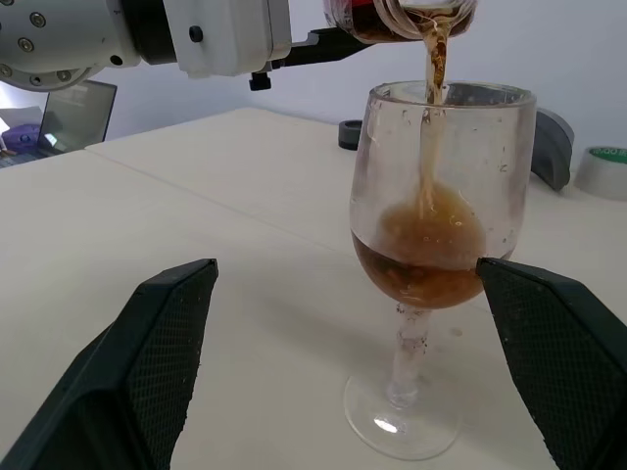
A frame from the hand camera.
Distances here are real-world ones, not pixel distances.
The direct distance between the point at (472,446) and the point at (437,137) works out to 17.3 centimetres.
The z-distance from the camera to the point at (404,248) is 14.5 centimetres.
The distance from the camera to the drink at (428,147) is 13.1 centimetres.
In camera coordinates, the point at (437,137) has a depth of 12.8 centimetres.
The segment joining the drink at (428,147) and the point at (436,442) has a length of 16.6 centimetres.
A string stretched from the point at (404,248) to the point at (109,58) would measure 16.4 centimetres.
